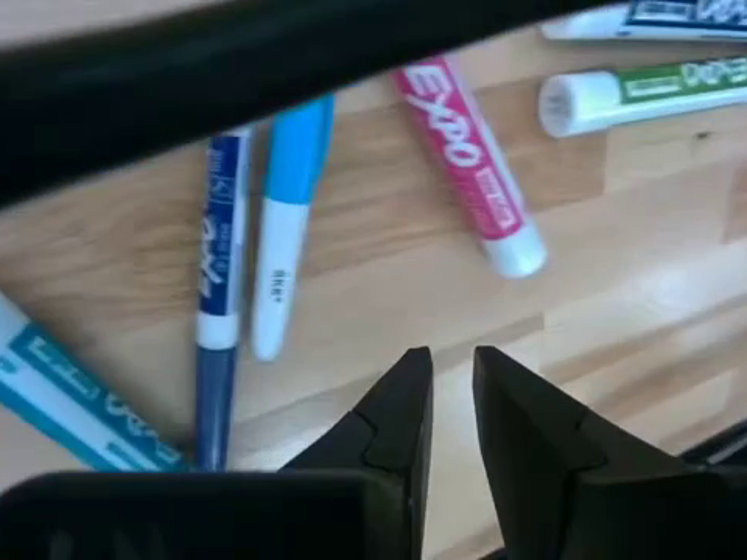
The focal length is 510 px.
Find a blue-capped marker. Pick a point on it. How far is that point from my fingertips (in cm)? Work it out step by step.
Where the fingertips would meet: pixel (457, 373), depth ~ 11.0 cm
Blue-capped marker: pixel (302, 125), depth ~ 12.5 cm
Ahead = object depth - fingertip depth = 12.5 - 11.0 = 1.5 cm
Right of the fingertips ~ -3.7 cm
Down from the fingertips ~ -5.9 cm
Total distance = sqrt(ahead**2 + right**2 + down**2) = sqrt(1.5**2 + (-3.7)**2 + (-5.9)**2) = 7.1 cm
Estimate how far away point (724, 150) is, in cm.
20.6
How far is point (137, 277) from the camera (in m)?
0.134
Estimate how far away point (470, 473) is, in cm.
22.8
